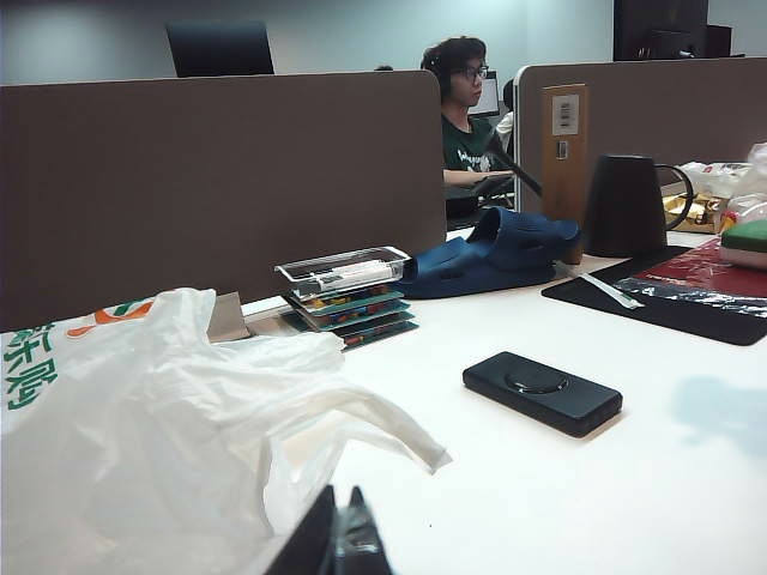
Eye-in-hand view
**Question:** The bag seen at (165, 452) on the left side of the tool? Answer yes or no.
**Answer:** yes

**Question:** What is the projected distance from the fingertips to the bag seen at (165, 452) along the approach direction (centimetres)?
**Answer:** 12.3

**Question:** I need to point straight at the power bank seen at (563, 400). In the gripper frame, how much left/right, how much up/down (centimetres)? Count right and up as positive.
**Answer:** (15.6, -24.0)

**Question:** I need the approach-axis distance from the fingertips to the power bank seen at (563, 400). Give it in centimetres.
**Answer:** 31.0

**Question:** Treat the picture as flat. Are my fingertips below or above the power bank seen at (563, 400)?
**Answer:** below

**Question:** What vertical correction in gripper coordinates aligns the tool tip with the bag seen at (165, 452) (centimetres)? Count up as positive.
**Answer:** -11.3

